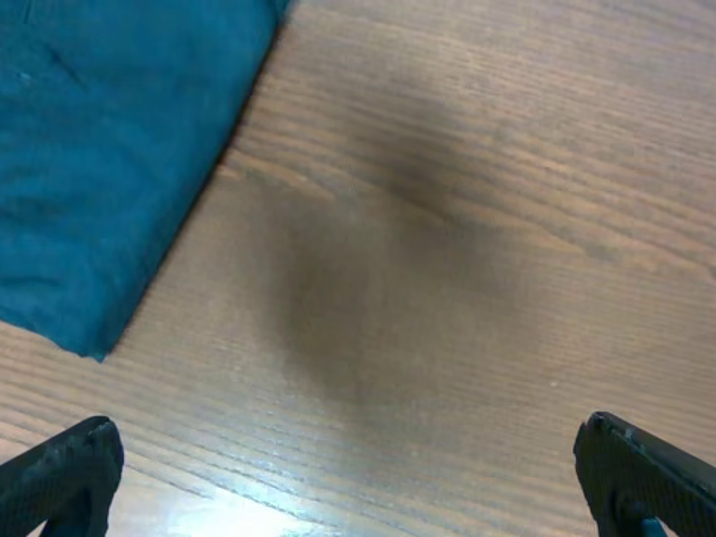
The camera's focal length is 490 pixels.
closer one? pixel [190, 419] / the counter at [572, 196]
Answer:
It looks like pixel [190, 419] is nearer.
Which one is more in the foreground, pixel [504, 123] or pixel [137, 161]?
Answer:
Pixel [137, 161], it seems.
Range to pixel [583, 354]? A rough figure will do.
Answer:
The depth is 285 mm.
